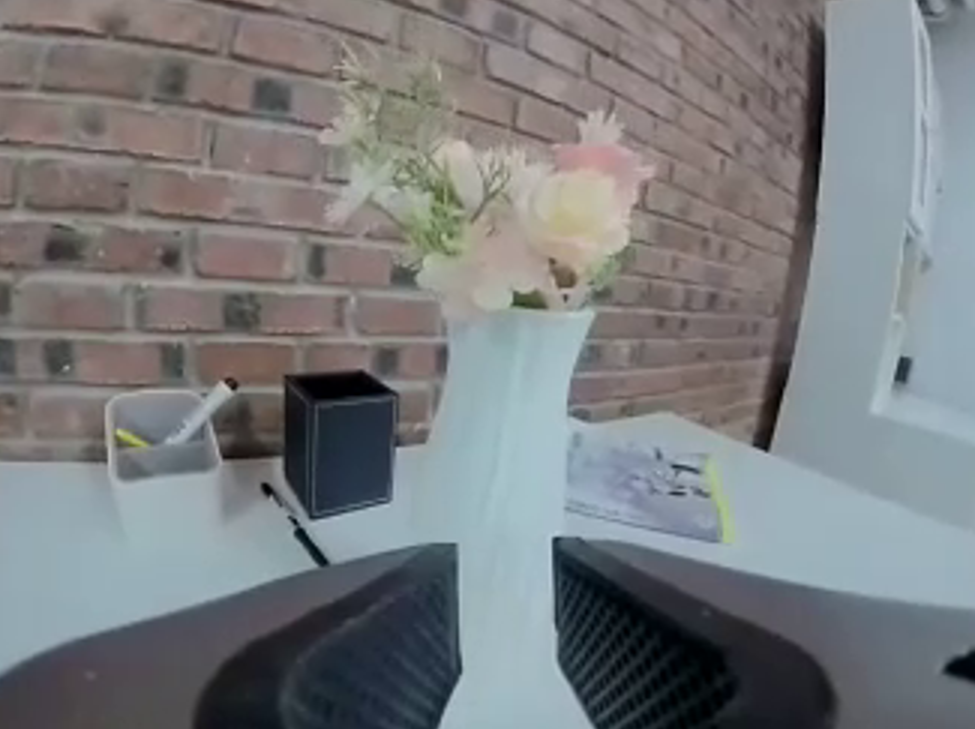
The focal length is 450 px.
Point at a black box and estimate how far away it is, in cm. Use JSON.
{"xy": [340, 418], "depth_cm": 38.2}
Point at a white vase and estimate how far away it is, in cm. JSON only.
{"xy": [493, 487], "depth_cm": 21.0}
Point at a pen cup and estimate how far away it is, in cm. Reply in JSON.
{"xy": [151, 481], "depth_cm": 29.0}
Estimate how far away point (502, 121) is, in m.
0.587
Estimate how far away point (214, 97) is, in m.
0.397
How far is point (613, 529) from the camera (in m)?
0.426
